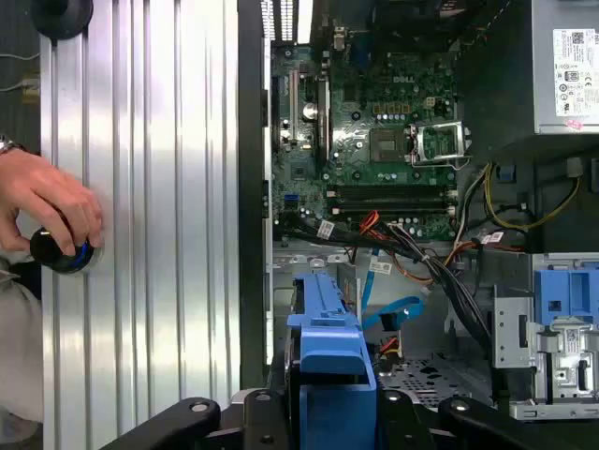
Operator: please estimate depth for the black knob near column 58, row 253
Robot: 42.3 centimeters.
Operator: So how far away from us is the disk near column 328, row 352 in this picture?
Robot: 11.2 centimeters.
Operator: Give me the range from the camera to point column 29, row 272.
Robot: 78.4 centimeters.
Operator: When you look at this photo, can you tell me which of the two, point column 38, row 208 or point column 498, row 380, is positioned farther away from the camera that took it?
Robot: Point column 38, row 208.
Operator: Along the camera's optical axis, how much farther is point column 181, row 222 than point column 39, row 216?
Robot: 8.2 centimeters.
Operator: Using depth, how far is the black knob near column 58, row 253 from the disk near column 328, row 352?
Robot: 42.1 centimeters.
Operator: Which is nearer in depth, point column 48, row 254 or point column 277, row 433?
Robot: Point column 277, row 433.
